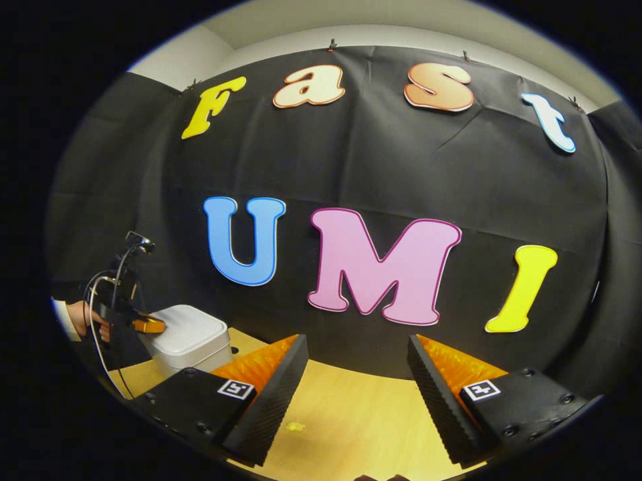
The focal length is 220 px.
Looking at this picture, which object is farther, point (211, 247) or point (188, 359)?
point (211, 247)

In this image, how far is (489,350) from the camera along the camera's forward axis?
0.401 meters

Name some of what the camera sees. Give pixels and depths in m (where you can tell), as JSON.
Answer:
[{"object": "desk", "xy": [356, 413]}, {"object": "bin", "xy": [188, 341], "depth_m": 0.321}, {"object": "black cloth wall", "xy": [490, 200], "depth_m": 0.366}]

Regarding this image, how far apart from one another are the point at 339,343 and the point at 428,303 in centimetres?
30.6

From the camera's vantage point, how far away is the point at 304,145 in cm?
53.3

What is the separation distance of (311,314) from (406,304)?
0.908 feet

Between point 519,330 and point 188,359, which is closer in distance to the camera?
point 188,359

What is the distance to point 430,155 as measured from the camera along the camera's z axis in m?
0.413

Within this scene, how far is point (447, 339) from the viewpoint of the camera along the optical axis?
450 millimetres

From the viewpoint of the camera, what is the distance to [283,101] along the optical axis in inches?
21.73

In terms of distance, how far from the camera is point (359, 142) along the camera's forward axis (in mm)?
474

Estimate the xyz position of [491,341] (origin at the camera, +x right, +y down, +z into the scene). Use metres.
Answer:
(0.468, 0.327, 0.397)

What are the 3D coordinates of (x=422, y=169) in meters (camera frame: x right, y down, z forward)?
(0.226, -0.188, 0.423)

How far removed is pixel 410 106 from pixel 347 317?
26.59 inches

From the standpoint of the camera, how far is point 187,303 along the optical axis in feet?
2.349

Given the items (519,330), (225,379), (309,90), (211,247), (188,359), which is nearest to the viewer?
(225,379)

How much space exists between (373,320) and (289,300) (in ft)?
0.841

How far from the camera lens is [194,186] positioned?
0.674m
